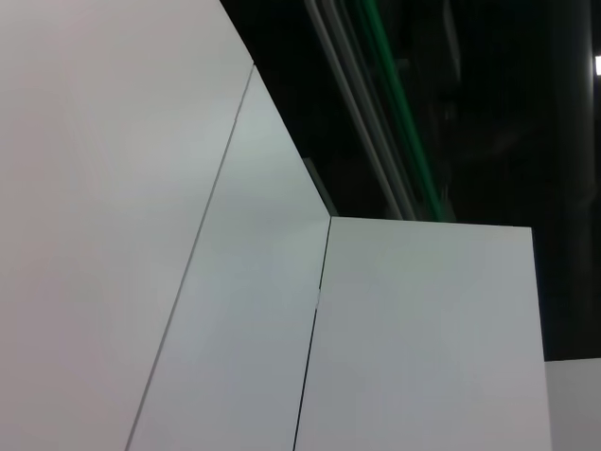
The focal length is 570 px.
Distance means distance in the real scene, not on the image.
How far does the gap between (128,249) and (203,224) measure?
144 mm

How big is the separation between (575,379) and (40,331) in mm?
1350

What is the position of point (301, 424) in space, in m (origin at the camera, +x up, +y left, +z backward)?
(-0.316, -0.001, -0.915)

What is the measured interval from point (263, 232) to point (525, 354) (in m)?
0.471

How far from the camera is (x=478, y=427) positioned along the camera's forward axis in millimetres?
882

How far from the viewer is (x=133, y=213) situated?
0.569 meters

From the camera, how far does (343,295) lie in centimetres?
105.8

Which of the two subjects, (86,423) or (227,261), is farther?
(227,261)

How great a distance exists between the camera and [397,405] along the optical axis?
3.011 feet

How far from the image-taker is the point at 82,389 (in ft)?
1.628

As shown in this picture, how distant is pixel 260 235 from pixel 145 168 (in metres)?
0.277

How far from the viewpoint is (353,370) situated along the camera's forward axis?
96.2 centimetres

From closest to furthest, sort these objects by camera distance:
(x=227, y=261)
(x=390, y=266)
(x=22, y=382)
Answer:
1. (x=22, y=382)
2. (x=227, y=261)
3. (x=390, y=266)

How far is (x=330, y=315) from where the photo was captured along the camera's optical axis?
3.387 feet

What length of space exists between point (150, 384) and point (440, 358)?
1.753ft

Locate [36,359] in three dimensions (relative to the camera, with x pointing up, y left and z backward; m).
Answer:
(-0.105, 0.206, -0.451)

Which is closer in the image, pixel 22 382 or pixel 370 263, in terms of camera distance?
pixel 22 382

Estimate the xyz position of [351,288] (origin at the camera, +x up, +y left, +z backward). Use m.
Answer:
(-0.117, -0.094, -1.065)

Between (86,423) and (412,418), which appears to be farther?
(412,418)

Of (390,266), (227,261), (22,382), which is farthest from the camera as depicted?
(390,266)

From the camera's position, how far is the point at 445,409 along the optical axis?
35.62 inches

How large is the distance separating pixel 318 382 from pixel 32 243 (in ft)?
1.992

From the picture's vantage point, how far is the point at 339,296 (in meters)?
1.057
